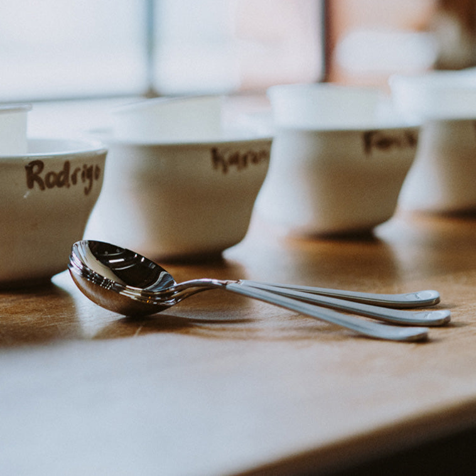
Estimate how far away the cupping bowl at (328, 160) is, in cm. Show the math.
Edge pixels: (270, 160), (414, 160)
Actual size across the line of sight ≈ 8.1 cm
Apparent size = 414 - 270 = 144 px
Focal length ≈ 1320 px
Depth = focal length * actual size / apparent size = 1320 * 8.1 / 144 = 74.2 cm
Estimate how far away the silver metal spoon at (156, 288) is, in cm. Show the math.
Edge pixels: (72, 245), (425, 338)
Actual size across the line of sight ≈ 16.0 cm
Apparent size = sqrt((425 - 72)^2 + (338 - 245)^2) = 365 px
Depth = focal length * actual size / apparent size = 1320 * 16.0 / 365 = 57.9 cm
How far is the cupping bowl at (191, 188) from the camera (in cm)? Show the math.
Edge pixels: (98, 136), (272, 138)
Actual size across the line of sight ≈ 8.8 cm
Apparent size = sqrt((272 - 98)^2 + (138 - 136)^2) = 174 px
Depth = focal length * actual size / apparent size = 1320 * 8.8 / 174 = 66.8 cm
